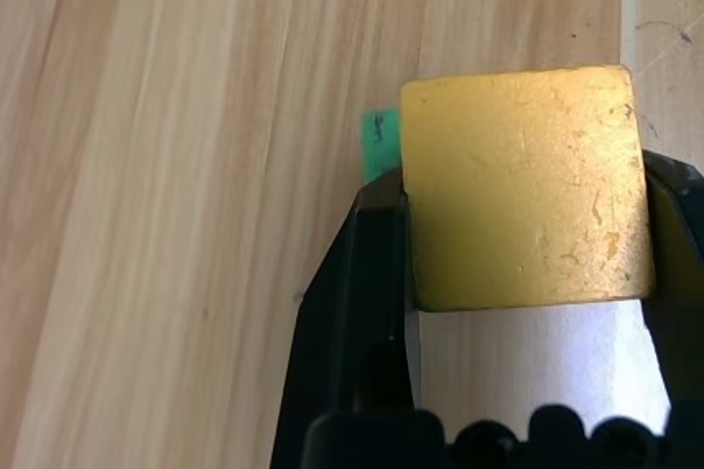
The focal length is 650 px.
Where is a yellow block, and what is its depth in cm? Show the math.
Location: (520, 162)
Endpoints: (410, 198), (644, 179)
Size in the image = sqrt((644 - 410)^2 + (198 - 179)^2) = 235 px
Actual size: about 3.9 cm
Distance = focal length * actual size / size in the image = 650 * 3.9 / 235 = 10.8 cm
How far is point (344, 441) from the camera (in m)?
0.06
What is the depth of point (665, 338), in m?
0.10
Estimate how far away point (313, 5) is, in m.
0.28
